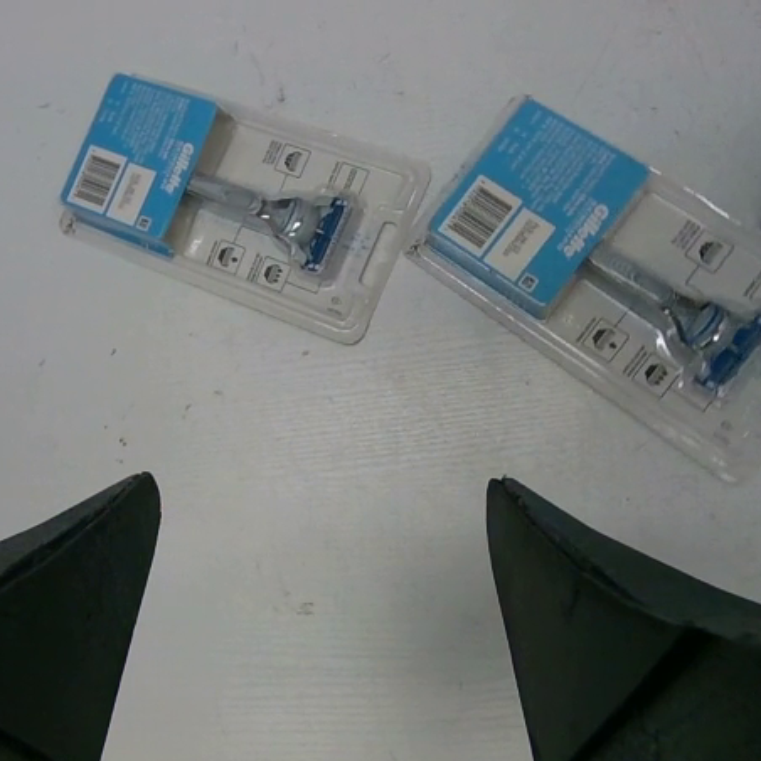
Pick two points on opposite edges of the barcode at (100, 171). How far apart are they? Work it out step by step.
Physical span ≈ 3.2 cm
Edges: (86, 205), (109, 151)
Span in pixels = √((109 - 86)² + (205 - 151)²) = 59 px
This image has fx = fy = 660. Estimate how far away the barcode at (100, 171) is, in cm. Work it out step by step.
Distance from the camera = focal length × physical span / span in pixels = 660 × 3.2 / 59 = 35.8 cm
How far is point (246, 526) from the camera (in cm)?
34.4
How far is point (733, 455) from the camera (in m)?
0.298
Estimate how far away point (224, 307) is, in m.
0.358
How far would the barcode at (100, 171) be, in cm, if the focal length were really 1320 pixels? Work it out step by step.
Distance from the camera = focal length × physical span / span in pixels = 1320 × 3.2 / 59 = 71.6 cm
